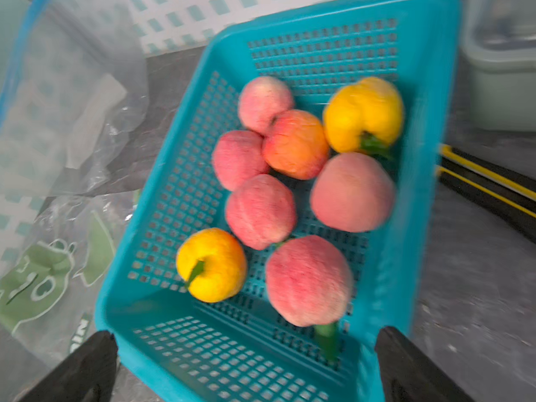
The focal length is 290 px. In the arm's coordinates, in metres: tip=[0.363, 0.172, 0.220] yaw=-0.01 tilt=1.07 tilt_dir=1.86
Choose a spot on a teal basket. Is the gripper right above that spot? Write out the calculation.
Teal basket: pixel (238, 368)
Spot straight below the gripper: (357, 364)
Error right in the picture ≈ -0.089 m
Error up in the picture ≈ -0.004 m
Picture right, in the arm's axes = (cos(yaw), sin(yaw)) = (cos(-0.01), sin(-0.01)) = (1.000, -0.010)
Picture up, in the arm's axes = (-sin(yaw), cos(yaw)) = (0.010, 1.000)
Move = error right × picture right + error up × picture up = -0.089 × (1.000, -0.010) + (-0.004) × (0.010, 1.000) = (-0.089, -0.003) m
Goal = tip + move = (0.363, 0.172) + (-0.089, -0.003) = (0.274, 0.169) m
Distance to move = √((-0.089)² + (-0.003)²) = 0.089 m
Lined up (within 0.02 m)? 0.089 ≥ 0.02, so no
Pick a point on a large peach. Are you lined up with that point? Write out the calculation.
Large peach: pixel (309, 278)
Spot straight below the gripper: (357, 364)
Error right in the picture ≈ -0.016 m
Error up in the picture ≈ 0.056 m
Picture right, in the arm's axes = (cos(yaw), sin(yaw)) = (cos(-0.01), sin(-0.01)) = (1.000, -0.010)
Picture up, in the arm's axes = (-sin(yaw), cos(yaw)) = (0.010, 1.000)
Move = error right × picture right + error up × picture up = -0.016 × (1.000, -0.010) + 0.056 × (0.010, 1.000) = (-0.015, 0.056) m
Goal = tip + move = (0.363, 0.172) + (-0.015, 0.056) = (0.348, 0.228) m
Distance to move = √((-0.015)² + 0.056²) = 0.058 m
Lined up (within 0.02 m)? 0.058 ≥ 0.02, so no
